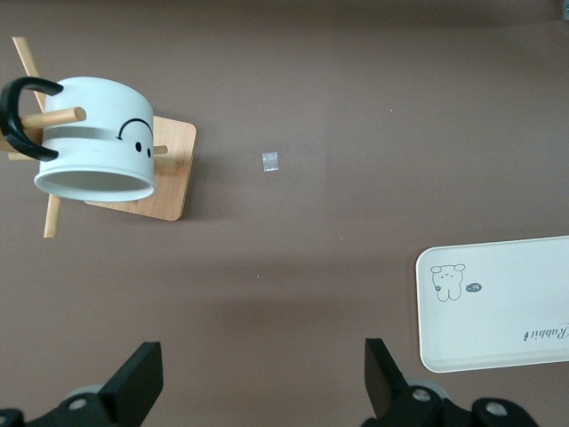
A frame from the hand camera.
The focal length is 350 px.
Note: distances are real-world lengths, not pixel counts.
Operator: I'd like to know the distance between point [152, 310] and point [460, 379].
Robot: 541 mm
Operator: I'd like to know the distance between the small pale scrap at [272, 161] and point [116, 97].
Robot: 300 mm
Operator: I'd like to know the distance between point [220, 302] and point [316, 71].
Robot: 411 mm
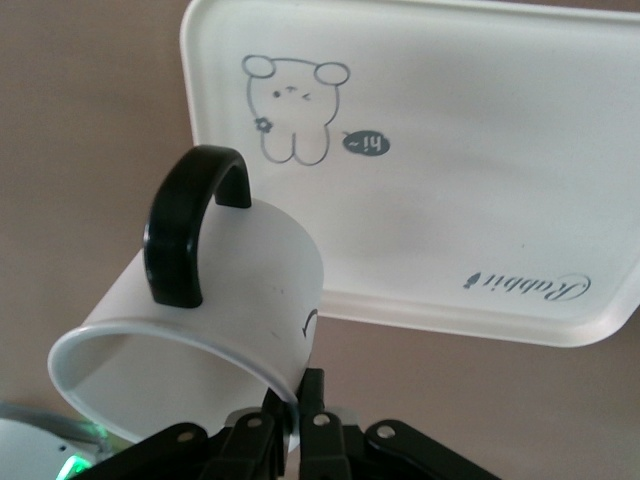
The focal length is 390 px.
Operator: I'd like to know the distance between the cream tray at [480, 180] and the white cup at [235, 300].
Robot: 175 mm
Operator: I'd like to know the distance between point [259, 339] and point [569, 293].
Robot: 249 mm
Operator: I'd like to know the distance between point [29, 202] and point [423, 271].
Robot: 301 mm
